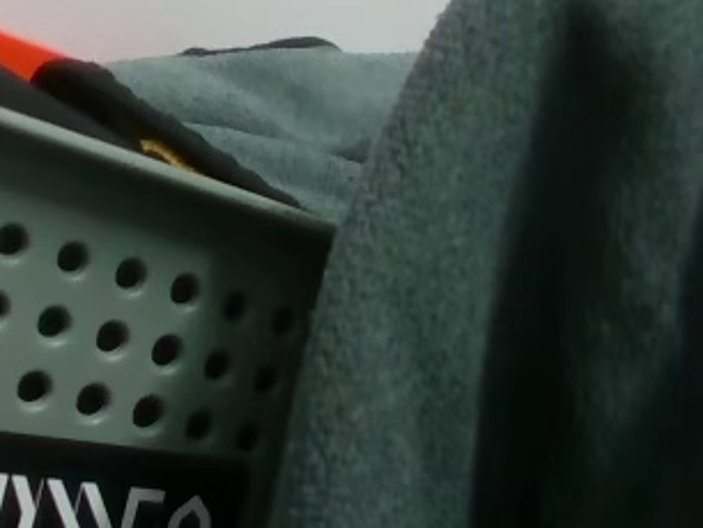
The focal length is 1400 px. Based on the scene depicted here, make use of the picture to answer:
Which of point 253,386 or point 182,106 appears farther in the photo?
point 182,106

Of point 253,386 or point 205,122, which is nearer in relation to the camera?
point 253,386

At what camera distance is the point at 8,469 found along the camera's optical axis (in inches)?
8.11

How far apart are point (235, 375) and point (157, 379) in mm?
15

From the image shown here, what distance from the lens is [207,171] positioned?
0.298 m

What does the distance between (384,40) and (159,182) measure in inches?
15.05

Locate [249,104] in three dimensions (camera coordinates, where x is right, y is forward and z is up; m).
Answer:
(-0.025, 0.346, 0.040)

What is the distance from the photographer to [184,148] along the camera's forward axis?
301 mm

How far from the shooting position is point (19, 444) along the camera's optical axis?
0.677 feet

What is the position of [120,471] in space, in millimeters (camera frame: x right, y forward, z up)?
(-36, 218, -33)

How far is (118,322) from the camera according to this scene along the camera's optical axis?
21.3cm

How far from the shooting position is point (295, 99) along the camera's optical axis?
14.33 inches

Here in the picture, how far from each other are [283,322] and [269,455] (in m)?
0.023

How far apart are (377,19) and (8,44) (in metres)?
0.168

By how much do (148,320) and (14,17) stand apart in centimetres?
28.6

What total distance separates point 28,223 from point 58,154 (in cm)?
1.1

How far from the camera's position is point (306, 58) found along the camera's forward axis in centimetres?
39.0

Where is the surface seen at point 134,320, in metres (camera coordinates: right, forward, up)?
(-0.034, 0.215, -0.009)

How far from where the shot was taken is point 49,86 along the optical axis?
0.328 m

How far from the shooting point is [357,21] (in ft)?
1.868
